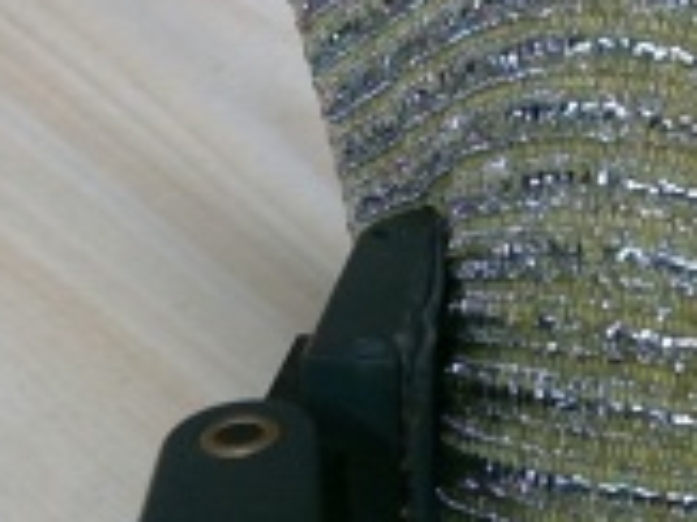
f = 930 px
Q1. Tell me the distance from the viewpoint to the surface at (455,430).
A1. Around 8 centimetres

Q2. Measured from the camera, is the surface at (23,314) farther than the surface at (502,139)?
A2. Yes

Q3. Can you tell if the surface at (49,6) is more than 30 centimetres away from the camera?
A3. No

